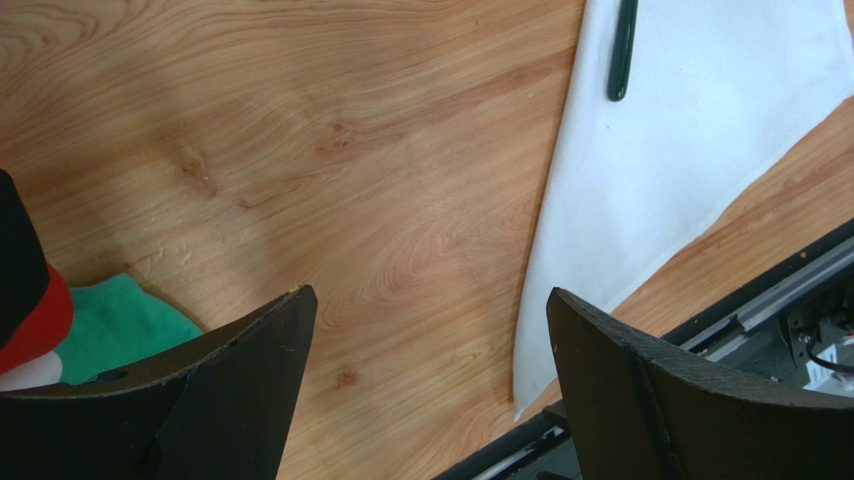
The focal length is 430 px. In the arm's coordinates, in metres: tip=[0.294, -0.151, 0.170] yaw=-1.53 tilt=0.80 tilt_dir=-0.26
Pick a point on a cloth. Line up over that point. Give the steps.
Cloth: pixel (742, 75)
Where the gripper would land: (363, 244)
Error right in the image: about 0.340 m
Error up in the image: about 0.144 m
Image right, in the arm's axes = (cos(yaw), sin(yaw)) = (cos(-1.53), sin(-1.53)) = (0.041, -0.999)
Image up, in the arm's axes = (-sin(yaw), cos(yaw)) = (0.999, 0.041)
Move = error right * image right + error up * image up = 0.340 * (0.041, -0.999) + 0.144 * (0.999, 0.041) = (0.158, -0.334) m
Goal = tip + move = (0.294, -0.151) + (0.158, -0.334) = (0.452, -0.485) m
Length of the move = sqrt(0.158^2 + (-0.334)^2) = 0.369 m
Lined up before the move (within 0.02 m)? 0.369 >= 0.02, so no
